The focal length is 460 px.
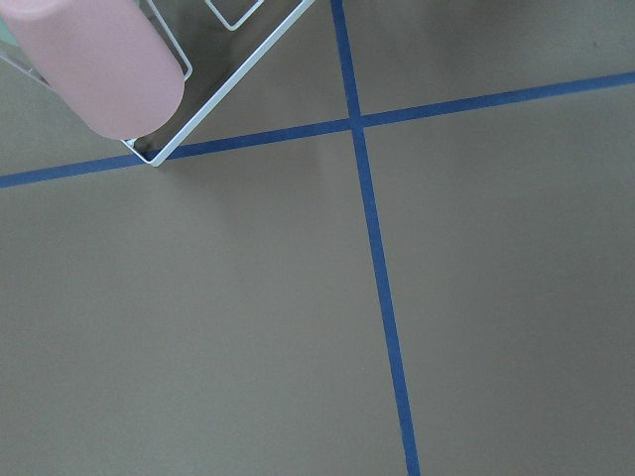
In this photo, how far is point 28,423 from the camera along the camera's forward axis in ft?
1.34

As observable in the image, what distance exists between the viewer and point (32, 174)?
1.366ft

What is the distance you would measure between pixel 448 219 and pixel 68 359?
0.36m

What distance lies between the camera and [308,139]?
0.41m

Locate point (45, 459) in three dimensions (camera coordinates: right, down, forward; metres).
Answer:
(-0.242, 0.195, 0.407)

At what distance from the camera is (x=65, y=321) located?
1.347 feet

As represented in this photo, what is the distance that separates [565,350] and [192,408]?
32.6 centimetres

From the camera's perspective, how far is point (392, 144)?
0.41 m

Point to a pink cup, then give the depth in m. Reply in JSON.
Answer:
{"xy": [100, 59], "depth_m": 0.281}

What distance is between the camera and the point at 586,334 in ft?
1.30

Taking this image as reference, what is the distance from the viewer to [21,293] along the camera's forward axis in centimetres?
41.2

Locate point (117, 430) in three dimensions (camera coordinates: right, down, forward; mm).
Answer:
(-177, 168, 406)

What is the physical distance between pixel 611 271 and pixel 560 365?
9.3cm

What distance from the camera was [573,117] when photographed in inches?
15.91

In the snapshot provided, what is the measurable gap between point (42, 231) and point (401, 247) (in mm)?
322
